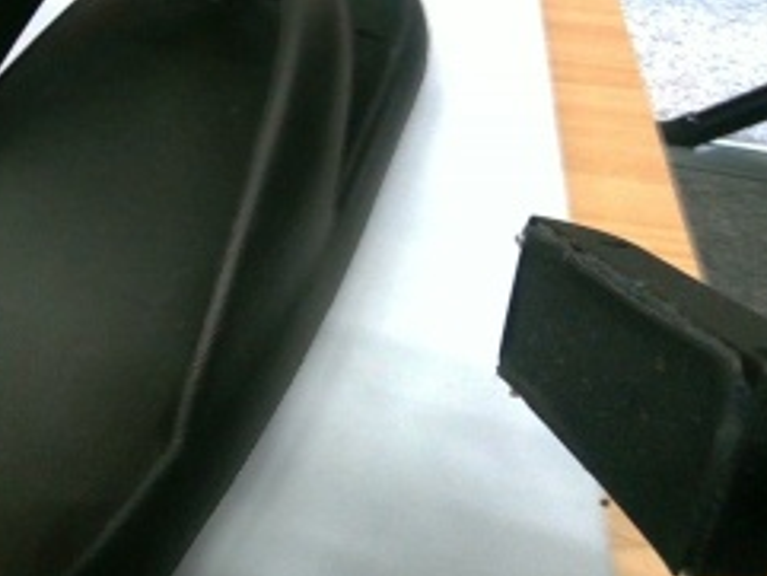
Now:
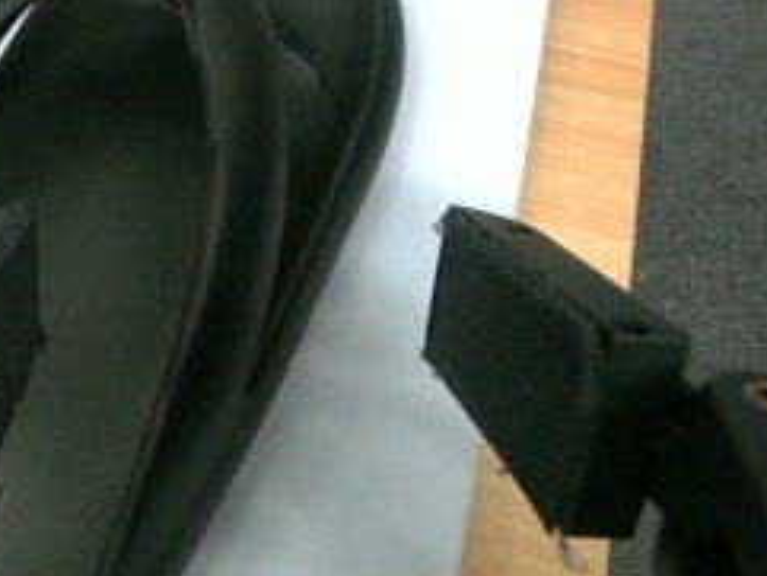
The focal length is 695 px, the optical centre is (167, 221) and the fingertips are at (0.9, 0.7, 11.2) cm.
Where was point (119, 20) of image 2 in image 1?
[167, 2]
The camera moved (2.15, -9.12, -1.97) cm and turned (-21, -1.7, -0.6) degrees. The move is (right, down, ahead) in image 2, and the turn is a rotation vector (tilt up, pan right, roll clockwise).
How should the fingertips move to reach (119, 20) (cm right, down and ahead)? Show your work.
Match in image 1: (167, 2)
Lens distortion: small
With the camera's turn undone = (167, 2) rotated by (21, 1.7, 0.6) degrees = (194, -332)
Shift in y = -332 - 20 = -352 px
Pixels from centre = -332 - 221 = -553 px
Depth = (focal length * move down - pixels from centre * move ahead) / shift = (695 * (-9.12) - (-553) * (-1.97)) / (-352) = (-6338.4 - 1089.41) / (-352) = -7427.81 / (-352) = 21.1 cm
Right of the camera = (x - centre x) * depth / focal length = (119 - 167) * 21.1 / 695 = -1.5 cm
Down from the camera = (y - centre y) * depth / focal length = (20 - 221) * 21.1 / 695 = -6.1 cm
Offset = (right, down, depth) - fingertips = (-1.5, -6.1, 21.1) - (0.9, 0.7, 11.2) = (-2.4, -6.8, 9.9) cm
Would closing now pinch that exact spot? no
